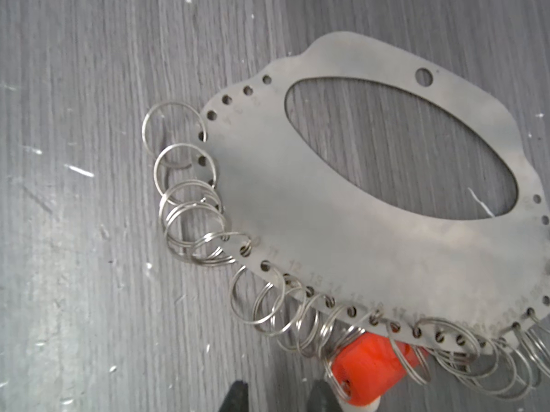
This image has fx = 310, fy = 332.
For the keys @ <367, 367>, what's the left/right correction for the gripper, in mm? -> right by 34
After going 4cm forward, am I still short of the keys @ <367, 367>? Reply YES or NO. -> NO
